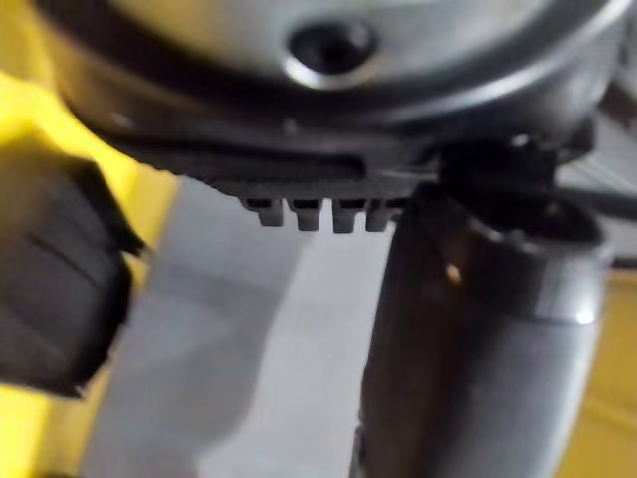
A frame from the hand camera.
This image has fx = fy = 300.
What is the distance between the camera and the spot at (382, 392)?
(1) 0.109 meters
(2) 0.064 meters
(2)
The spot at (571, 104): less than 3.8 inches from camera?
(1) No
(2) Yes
(2)
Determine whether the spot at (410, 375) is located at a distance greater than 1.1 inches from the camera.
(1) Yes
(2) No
(1)
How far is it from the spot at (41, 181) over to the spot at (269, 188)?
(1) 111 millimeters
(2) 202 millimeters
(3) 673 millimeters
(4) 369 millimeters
(2)
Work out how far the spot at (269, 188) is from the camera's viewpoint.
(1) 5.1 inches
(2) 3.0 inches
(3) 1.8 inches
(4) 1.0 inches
(2)
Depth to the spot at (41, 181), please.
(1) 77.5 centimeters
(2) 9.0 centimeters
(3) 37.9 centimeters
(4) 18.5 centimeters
(4)
